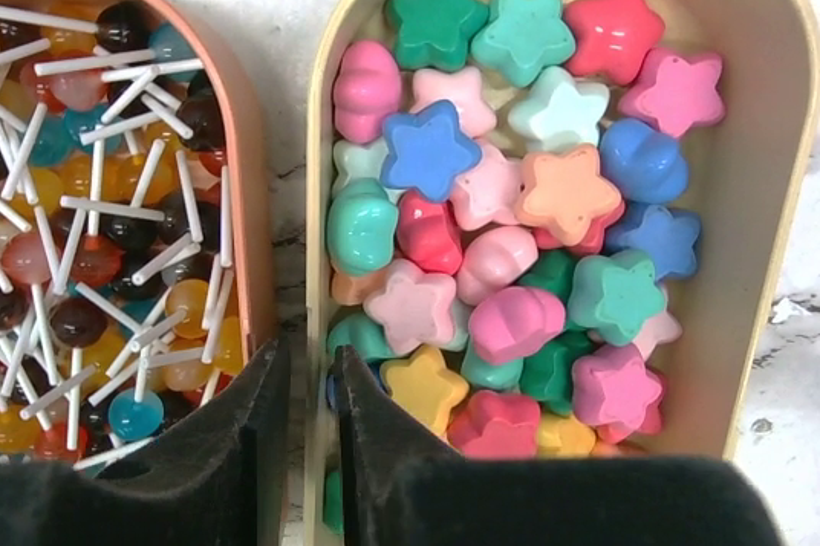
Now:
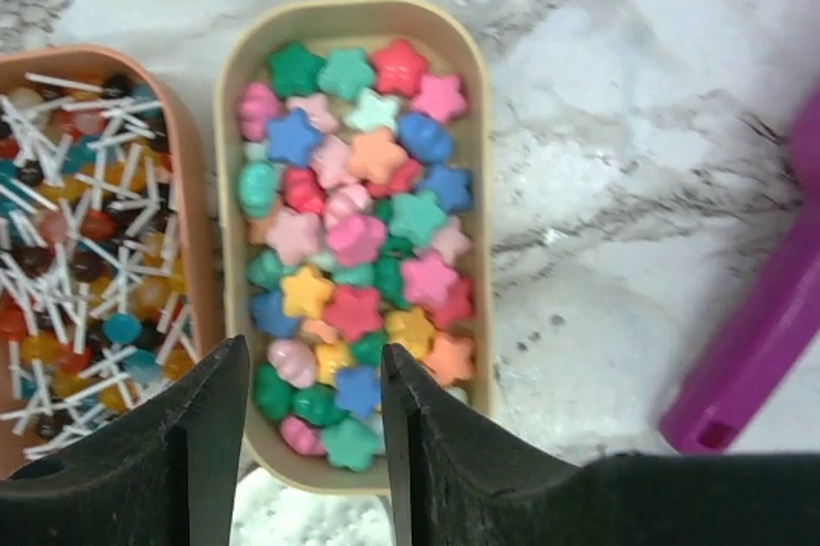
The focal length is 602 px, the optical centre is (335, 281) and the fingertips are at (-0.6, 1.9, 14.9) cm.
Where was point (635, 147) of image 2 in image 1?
out of view
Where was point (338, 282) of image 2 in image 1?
[474, 382]
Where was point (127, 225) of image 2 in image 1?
[145, 257]
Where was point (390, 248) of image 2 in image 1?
[560, 334]
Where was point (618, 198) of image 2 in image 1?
out of view
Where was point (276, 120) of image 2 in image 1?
[401, 116]
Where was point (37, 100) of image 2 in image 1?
out of view
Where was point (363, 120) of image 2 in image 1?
[545, 125]
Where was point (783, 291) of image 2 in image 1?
out of view
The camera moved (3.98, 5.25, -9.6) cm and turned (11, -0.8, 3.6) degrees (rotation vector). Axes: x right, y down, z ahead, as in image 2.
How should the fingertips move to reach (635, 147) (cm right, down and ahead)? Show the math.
Same point in image 1: out of view, so can't triangulate
Depth by eye ≈ 25.7 cm
Right of the camera ≈ 13.0 cm
Down from the camera ≈ -5.8 cm
Offset = (right, down, depth) - fingertips = (13.0, -5.8, 25.7) - (-0.6, 1.9, 14.9) = (13.6, -7.7, 10.8) cm
Between the fingers? no
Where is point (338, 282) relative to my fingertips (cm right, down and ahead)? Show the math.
Same point in image 1: (474, 382)
Lens distortion: small
Corrected for the turn = (474, 382) rotated by (-11, 0.8, -3.6) degrees = (501, 497)
Shift in y = 497 - 282 = 215 px
Pixels from centre = 497 - 281 = 216 px
Depth = (focal length · move down - pixels from centre · move ahead) / shift = (602 · 5.25 - 216 · (-9.6)) / 215 = (3160.5 - (-2073.6)) / 215 = 5234.1 / 215 = 24.3 cm
Right of the camera = (x - centre x) · depth / focal length = (338 - 335) · 24.3 / 602 = 0.1 cm
Down from the camera = (y - centre y) · depth / focal length = (282 - 281) · 24.3 / 602 = 0.0 cm
Offset = (right, down, depth) - fingertips = (0.1, 0.0, 24.3) - (-0.6, 1.9, 14.9) = (0.7, -1.9, 9.4) cm
Between the fingers? no
